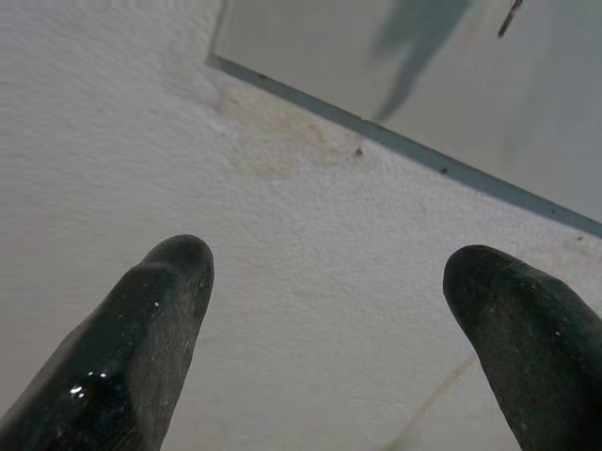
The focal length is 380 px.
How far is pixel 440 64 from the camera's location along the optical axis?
164 mm

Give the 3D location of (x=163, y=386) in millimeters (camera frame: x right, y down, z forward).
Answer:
(-26, 29, 70)

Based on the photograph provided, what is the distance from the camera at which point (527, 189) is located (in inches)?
7.97

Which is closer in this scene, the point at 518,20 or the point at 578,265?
the point at 518,20

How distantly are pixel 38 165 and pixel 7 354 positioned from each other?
0.153m

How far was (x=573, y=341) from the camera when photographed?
62 mm

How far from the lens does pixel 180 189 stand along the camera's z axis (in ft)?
0.632

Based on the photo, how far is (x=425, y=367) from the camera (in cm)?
28.7

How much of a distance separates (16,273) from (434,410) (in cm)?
32.0

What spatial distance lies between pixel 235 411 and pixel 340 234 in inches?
7.30

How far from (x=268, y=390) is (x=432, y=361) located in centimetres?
12.6

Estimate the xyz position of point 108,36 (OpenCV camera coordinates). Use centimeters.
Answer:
(-8.1, -7.9, 15.3)

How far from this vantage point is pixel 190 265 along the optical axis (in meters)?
0.084

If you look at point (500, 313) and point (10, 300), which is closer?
point (500, 313)

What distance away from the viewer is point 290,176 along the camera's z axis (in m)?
0.192

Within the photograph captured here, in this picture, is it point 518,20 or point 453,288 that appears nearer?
point 453,288

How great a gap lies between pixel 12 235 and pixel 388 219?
0.669 ft

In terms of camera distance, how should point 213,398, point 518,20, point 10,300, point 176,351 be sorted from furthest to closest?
1. point 213,398
2. point 10,300
3. point 518,20
4. point 176,351

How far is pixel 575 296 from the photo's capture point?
71mm

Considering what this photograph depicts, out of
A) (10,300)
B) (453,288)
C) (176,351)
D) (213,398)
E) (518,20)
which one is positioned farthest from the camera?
(213,398)

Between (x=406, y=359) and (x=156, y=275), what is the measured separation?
0.248 metres

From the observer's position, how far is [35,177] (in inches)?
7.26

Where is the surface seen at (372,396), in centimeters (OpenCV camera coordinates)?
(5.3, 13.4, 30.3)
